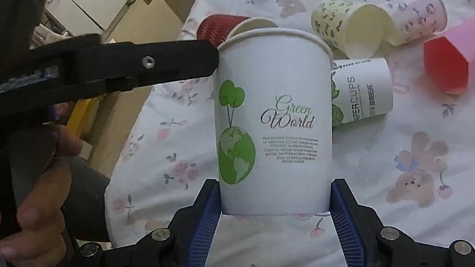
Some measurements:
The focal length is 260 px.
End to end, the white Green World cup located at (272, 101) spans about 8 centimeters.
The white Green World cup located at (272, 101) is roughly 5 centimeters across.
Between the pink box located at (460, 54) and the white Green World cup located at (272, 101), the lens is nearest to the white Green World cup.
